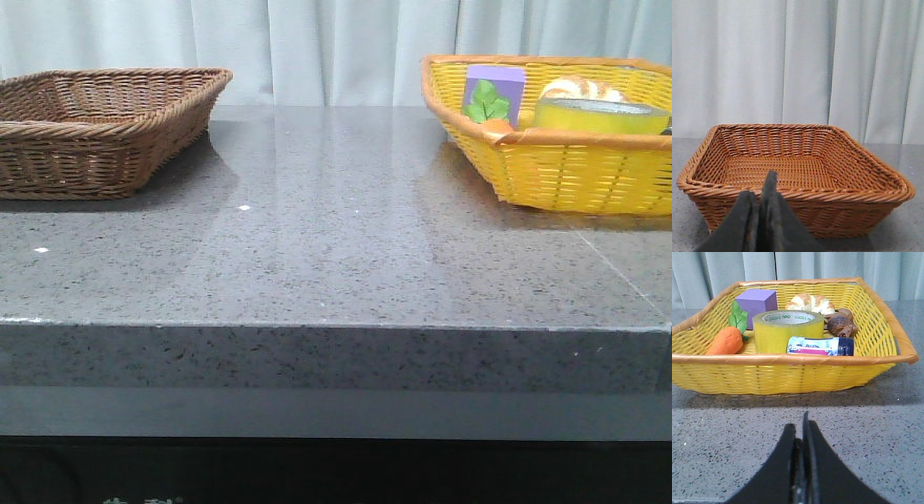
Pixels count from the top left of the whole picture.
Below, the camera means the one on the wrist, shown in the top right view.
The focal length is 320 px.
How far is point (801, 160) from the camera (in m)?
0.59
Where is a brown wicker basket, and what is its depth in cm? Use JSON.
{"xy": [795, 195], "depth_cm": 29.9}
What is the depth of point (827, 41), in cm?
75.4
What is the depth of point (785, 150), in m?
0.62
